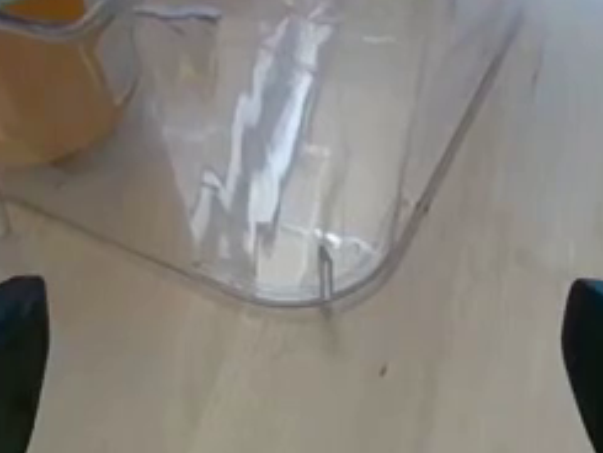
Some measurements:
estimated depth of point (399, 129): 0.223 meters
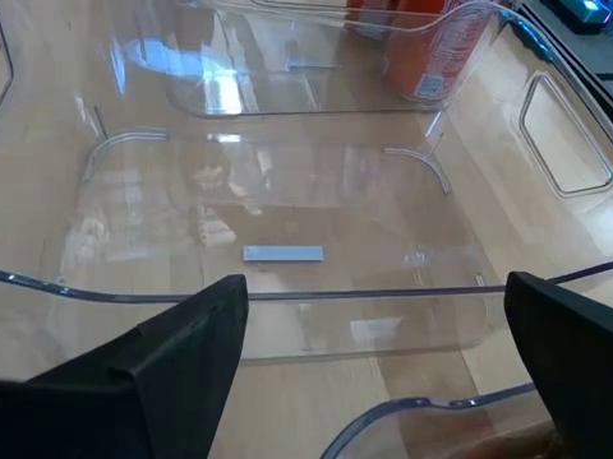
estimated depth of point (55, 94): 0.284 meters
